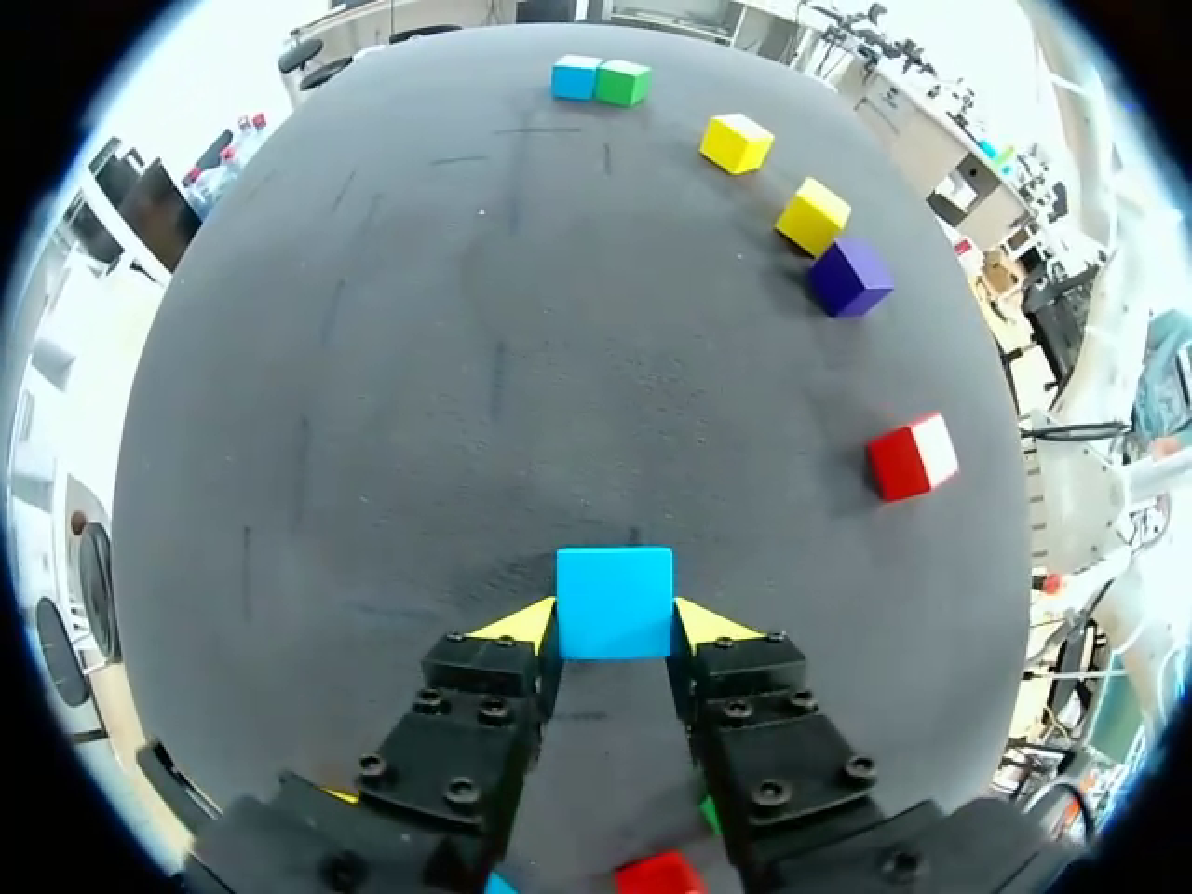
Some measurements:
- Grasp planning: width of the light blue cube located at (615, 600)?
A) 0.103 metres
B) 0.030 metres
C) 0.056 metres
- B
- So how far away from us is the light blue cube located at (615, 600) in this picture?
A) 0.097 metres
B) 0.058 metres
C) 0.268 metres
D) 0.161 metres
- A
